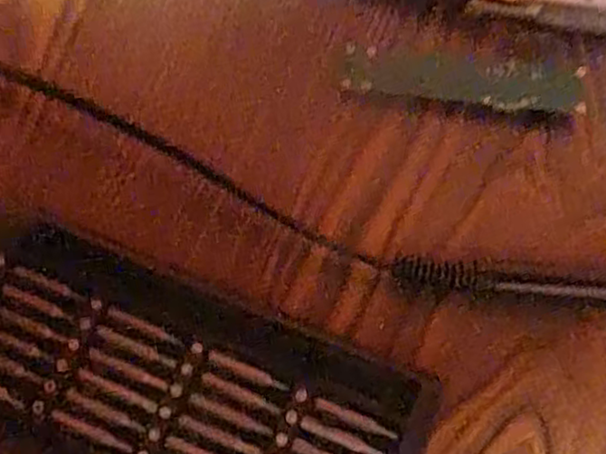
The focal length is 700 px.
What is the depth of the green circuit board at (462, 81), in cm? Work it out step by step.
Edges: (341, 69), (583, 93)
Actual span ≈ 8.8 cm
Apparent span = √((583 − 341)² + (93 − 69)²) = 243 px
Depth = focal length × actual span / apparent span = 700 × 8.8 / 243 = 25.3 cm
